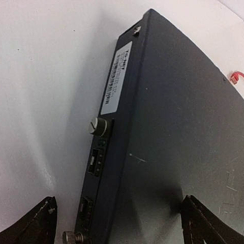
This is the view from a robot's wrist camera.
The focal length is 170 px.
(1) my fingertips and the thumbscrew seen at (97, 125): how far apart in inches?
Solution: roughly 2.0 inches
(2) Q: lateral offset of the white label seen at (123, 76) from the end effector's fingertips. Give it in inches.
Solution: 0.1 inches right, roughly.
(3) What depth does the camera see the white label seen at (123, 76) at in inches?
Solution: The depth is 3.9 inches.
